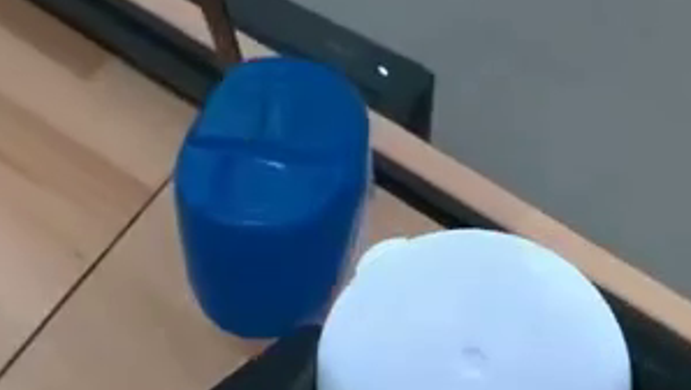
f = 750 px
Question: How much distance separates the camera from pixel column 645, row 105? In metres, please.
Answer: 1.255 meters

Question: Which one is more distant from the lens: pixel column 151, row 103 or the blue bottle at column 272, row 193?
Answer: Pixel column 151, row 103

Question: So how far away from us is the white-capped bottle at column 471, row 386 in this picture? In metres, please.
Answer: 0.088 meters

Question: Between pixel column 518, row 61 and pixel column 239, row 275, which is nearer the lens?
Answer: Pixel column 239, row 275

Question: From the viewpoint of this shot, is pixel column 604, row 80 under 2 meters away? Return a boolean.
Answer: True

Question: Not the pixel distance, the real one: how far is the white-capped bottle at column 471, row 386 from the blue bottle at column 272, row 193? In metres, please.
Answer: 0.082 meters

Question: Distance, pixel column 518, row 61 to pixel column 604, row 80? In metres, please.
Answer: 0.152 meters

